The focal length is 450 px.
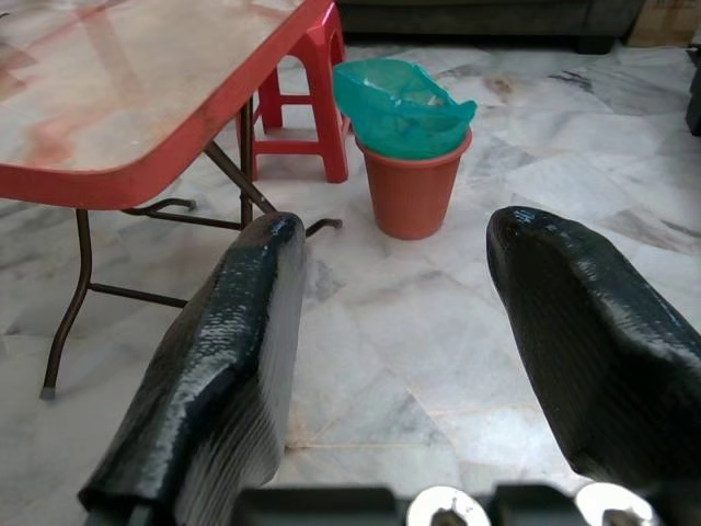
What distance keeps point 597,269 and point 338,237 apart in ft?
3.494

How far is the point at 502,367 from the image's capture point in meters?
0.857

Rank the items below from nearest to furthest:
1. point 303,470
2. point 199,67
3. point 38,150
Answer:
1. point 38,150
2. point 199,67
3. point 303,470

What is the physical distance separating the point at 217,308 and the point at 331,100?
112.4cm

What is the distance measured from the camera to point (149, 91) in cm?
20.9

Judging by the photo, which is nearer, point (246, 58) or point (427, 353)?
point (246, 58)

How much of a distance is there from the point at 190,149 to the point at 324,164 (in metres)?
1.071

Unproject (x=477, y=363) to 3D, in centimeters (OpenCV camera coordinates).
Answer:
(24.8, 20.8, 86.6)

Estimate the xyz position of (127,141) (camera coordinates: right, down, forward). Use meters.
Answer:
(-0.088, -0.045, 0.177)

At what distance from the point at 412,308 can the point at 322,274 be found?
22.6 cm

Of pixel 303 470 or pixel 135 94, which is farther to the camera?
pixel 303 470

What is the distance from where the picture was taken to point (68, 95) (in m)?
0.212

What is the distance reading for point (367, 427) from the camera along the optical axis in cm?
80.2

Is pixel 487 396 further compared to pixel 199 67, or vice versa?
pixel 487 396

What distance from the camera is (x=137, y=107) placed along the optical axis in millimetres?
198

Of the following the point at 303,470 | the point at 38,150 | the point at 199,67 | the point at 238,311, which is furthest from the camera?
the point at 303,470

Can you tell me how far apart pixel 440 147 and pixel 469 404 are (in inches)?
19.77

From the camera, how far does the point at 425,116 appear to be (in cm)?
87.6

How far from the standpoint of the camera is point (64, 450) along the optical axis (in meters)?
0.815

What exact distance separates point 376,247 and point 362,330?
242 millimetres

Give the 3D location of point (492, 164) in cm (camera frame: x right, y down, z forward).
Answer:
(41.4, -26.5, 129.0)

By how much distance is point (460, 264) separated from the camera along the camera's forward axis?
103.6 cm

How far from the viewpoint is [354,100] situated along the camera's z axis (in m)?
0.912
